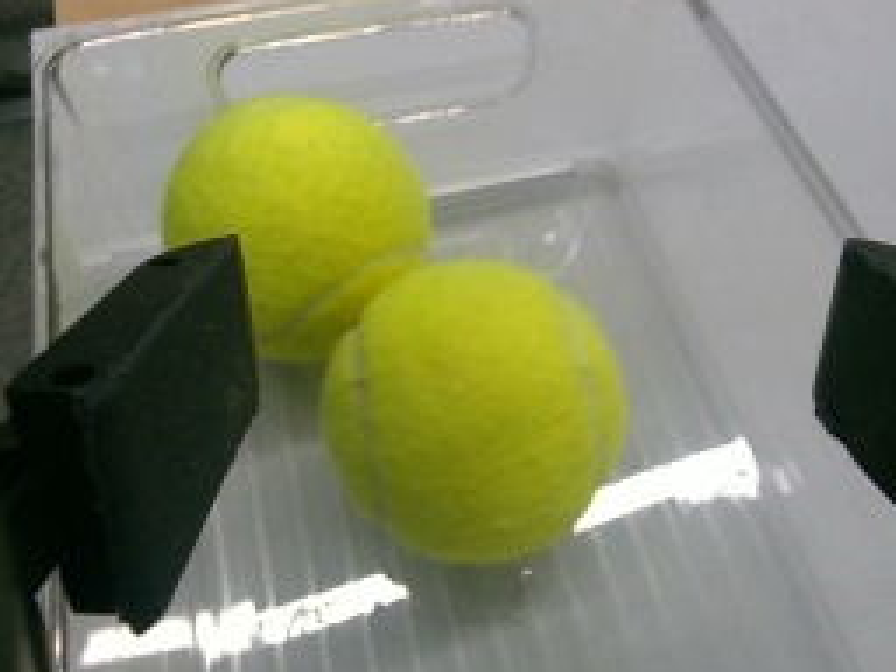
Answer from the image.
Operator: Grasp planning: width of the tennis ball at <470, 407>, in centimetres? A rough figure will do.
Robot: 6 centimetres
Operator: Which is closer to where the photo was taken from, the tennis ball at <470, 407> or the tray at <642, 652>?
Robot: The tennis ball
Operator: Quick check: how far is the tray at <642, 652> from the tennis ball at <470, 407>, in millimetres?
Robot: 83 millimetres
